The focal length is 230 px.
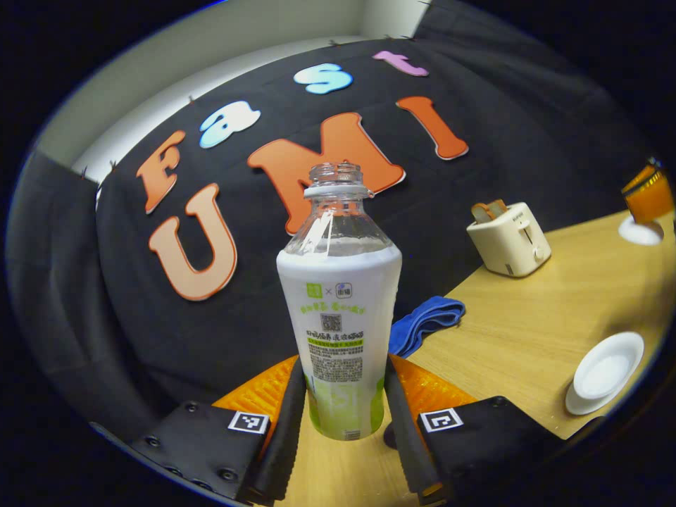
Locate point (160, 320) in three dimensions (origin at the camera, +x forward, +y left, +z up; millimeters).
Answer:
(467, 509, -214)

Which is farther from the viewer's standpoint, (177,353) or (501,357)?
(177,353)

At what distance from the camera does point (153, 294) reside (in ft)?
1.57

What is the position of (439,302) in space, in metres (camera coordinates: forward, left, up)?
(0.529, -0.262, -0.143)

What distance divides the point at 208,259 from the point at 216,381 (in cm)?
39.7

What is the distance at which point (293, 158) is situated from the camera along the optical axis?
20.66 inches

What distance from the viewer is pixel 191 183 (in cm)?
52.4

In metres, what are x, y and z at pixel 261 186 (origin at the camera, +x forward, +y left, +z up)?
(0.521, 0.192, 0.193)

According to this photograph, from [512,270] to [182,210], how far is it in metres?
0.86

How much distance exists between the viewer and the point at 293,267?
0.275ft

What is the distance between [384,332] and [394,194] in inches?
20.82

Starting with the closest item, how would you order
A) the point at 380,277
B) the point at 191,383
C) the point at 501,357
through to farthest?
1. the point at 380,277
2. the point at 501,357
3. the point at 191,383

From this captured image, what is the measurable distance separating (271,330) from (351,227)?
511 mm

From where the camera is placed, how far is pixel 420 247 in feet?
1.87

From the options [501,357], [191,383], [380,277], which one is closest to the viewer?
[380,277]

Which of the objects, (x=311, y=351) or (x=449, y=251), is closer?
(x=311, y=351)

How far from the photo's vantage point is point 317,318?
0.282 feet

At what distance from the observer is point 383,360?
4.05 inches

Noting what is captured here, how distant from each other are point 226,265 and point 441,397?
0.54m

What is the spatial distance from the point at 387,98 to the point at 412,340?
78.5 cm

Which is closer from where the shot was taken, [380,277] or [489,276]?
[380,277]

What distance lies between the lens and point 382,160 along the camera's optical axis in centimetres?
55.3

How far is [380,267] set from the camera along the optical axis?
0.273 feet
